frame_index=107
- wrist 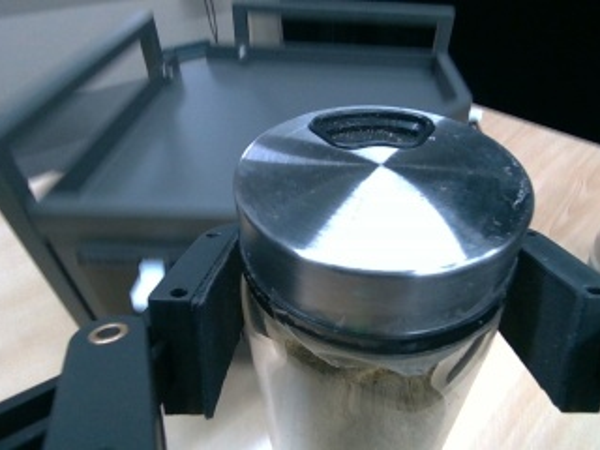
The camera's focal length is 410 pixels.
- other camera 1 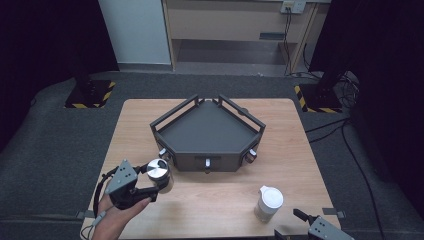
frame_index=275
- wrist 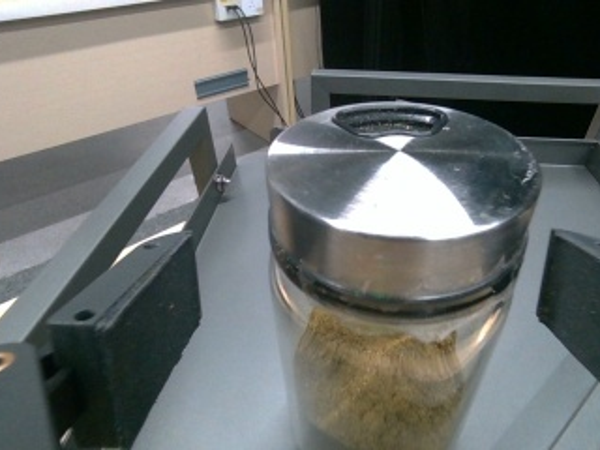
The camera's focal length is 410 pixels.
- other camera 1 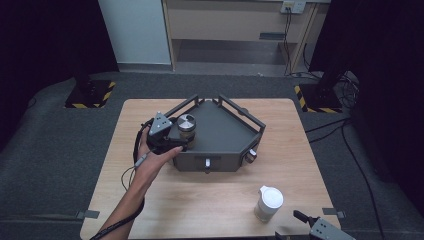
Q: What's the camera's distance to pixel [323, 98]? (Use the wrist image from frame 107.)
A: 336mm.
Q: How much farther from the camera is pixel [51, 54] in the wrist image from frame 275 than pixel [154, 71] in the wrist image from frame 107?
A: 781mm.
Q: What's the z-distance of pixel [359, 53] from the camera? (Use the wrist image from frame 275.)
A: 1550mm.
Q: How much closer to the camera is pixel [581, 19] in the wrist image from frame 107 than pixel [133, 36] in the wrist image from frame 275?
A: 236mm.
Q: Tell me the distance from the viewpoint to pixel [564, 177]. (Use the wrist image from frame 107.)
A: 437mm.
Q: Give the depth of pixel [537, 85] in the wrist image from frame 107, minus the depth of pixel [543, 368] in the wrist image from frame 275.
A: 955mm.
